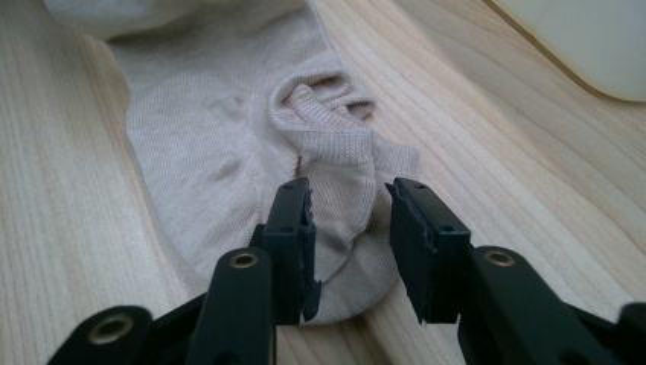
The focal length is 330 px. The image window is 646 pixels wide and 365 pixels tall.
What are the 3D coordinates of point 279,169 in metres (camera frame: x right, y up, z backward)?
(-0.013, 0.004, -0.102)

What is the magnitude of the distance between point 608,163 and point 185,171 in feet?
0.514

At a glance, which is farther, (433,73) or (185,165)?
(433,73)

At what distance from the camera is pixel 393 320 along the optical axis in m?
0.102

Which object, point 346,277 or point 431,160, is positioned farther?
point 431,160

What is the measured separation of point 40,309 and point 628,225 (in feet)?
0.655

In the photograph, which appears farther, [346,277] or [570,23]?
[570,23]

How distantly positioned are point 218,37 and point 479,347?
13.6 cm

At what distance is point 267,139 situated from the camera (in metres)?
0.109

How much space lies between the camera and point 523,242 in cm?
11.4

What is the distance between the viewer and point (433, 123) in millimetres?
135

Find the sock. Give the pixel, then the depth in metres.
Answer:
(206, 137), 0.114 metres

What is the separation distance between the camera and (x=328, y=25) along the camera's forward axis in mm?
159

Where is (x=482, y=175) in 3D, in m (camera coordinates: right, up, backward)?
(0.060, 0.003, -0.125)

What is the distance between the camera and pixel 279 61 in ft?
0.432

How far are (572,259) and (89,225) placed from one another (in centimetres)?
16.7

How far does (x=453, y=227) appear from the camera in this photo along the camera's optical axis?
6.8cm

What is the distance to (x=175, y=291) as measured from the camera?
102 millimetres
